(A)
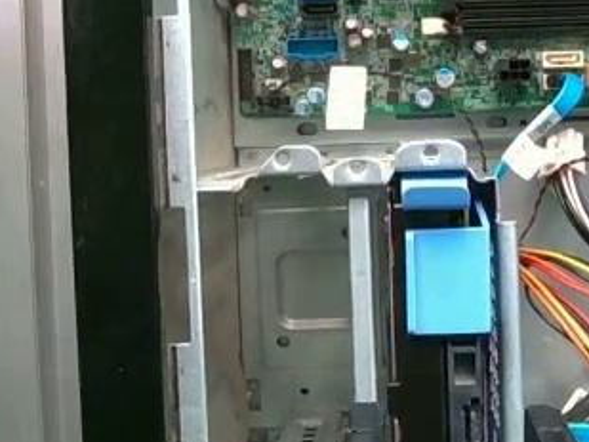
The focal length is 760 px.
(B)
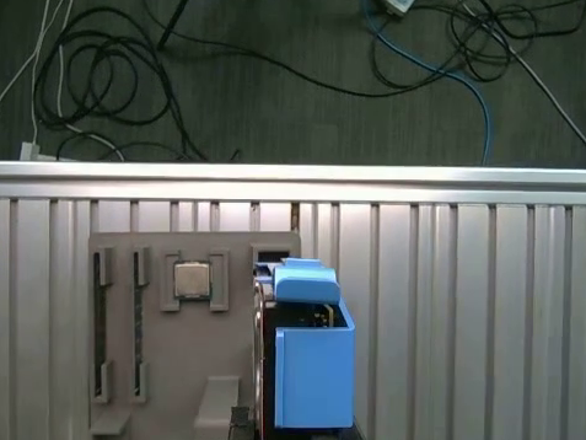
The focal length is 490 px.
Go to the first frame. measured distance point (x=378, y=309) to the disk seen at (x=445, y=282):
2.1 centimeters
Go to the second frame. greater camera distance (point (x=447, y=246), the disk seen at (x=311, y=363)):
point (x=447, y=246)
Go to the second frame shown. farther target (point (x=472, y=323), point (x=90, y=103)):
point (x=90, y=103)
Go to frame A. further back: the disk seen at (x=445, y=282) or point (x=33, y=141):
point (x=33, y=141)
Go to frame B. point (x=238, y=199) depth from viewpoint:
48.4 centimeters
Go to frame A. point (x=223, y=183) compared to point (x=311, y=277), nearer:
point (x=223, y=183)
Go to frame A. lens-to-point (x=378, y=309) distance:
19.6 centimeters
